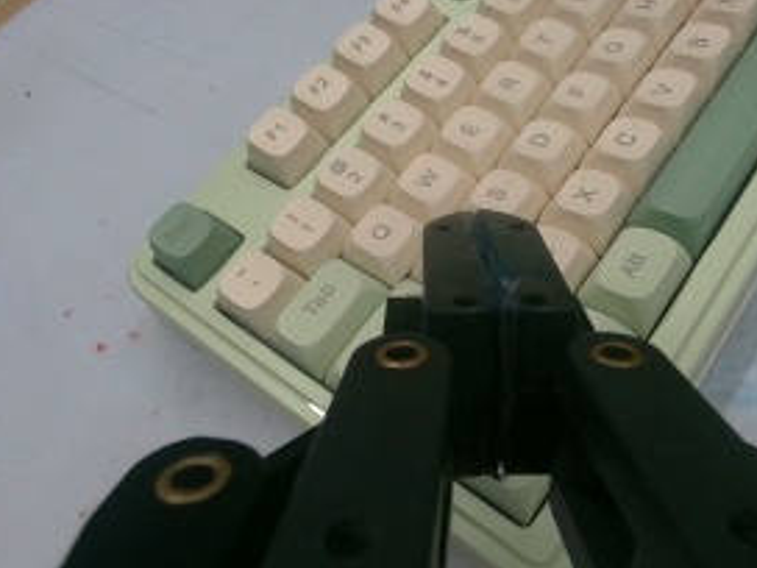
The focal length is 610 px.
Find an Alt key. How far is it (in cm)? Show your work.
Pixel: (635, 265)
Edge pixels: (608, 259), (669, 297)
Span in the image = √((669 − 608)² + (297 − 259)²) = 72 px
Real span ≈ 1.5 cm
Distance from the camera = focal length × real span / span in the image = 610 × 1.5 / 72 = 12.7 cm
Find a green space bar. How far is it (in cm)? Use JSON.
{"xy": [744, 123], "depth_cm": 14.5}
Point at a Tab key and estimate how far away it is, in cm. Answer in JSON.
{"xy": [318, 304], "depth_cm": 14.3}
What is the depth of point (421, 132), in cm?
16.2
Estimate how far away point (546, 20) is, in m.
0.17
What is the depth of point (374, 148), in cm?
16.3
